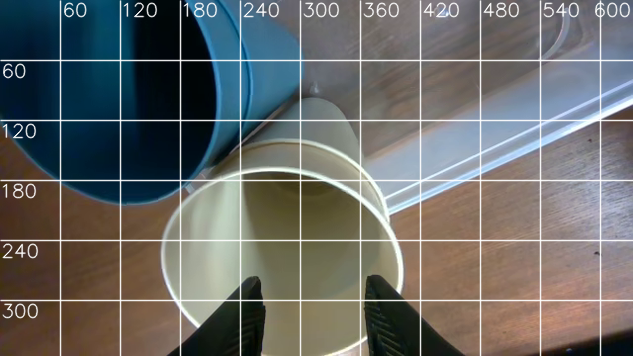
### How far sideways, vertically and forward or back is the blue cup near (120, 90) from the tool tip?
Left by 95 mm / up by 43 mm / forward by 87 mm.

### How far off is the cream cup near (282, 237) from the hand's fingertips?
107 mm.

